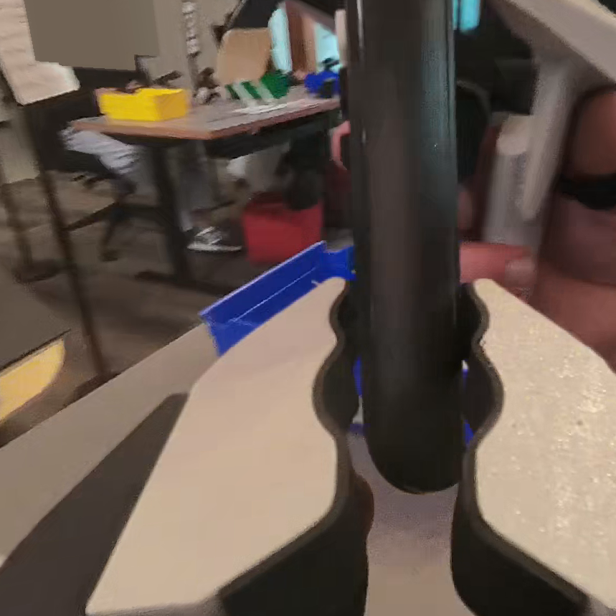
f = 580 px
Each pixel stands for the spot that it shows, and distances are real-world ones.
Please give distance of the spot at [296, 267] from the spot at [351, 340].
55.1 cm
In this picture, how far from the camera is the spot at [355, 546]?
8.0 cm
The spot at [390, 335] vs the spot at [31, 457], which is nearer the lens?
The spot at [390, 335]
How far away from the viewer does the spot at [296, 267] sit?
67.0 cm
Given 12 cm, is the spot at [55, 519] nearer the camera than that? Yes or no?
Yes
